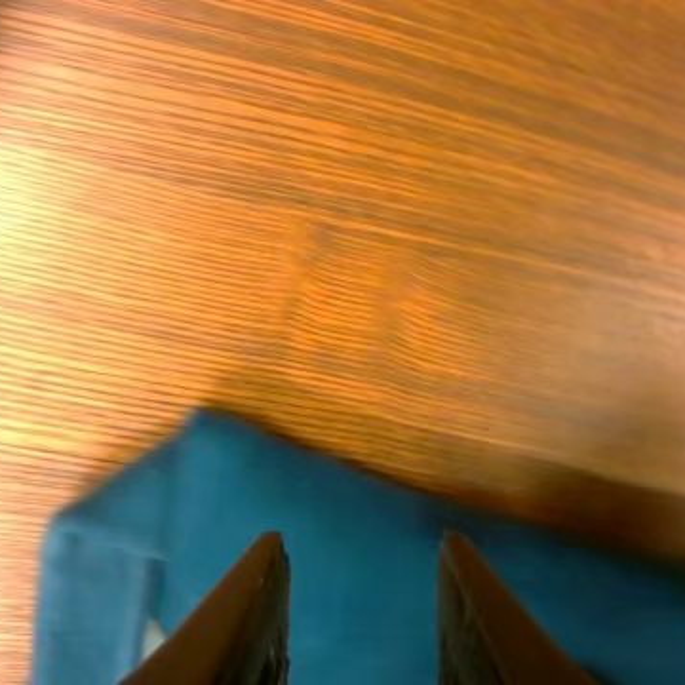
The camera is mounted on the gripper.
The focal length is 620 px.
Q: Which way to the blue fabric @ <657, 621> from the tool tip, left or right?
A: right
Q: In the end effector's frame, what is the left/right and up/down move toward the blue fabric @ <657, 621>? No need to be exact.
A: right by 11 cm, then down by 12 cm
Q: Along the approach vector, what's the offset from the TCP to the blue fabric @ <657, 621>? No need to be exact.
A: ~9 cm
